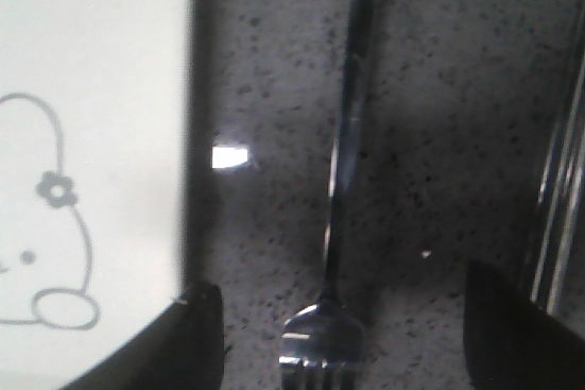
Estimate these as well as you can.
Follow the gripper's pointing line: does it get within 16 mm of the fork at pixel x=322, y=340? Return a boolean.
false
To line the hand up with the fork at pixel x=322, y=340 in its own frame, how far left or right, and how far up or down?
Left: 0.8 cm / down: 3.2 cm.
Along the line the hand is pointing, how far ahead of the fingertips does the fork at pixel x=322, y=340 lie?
Roughly 3.3 cm.
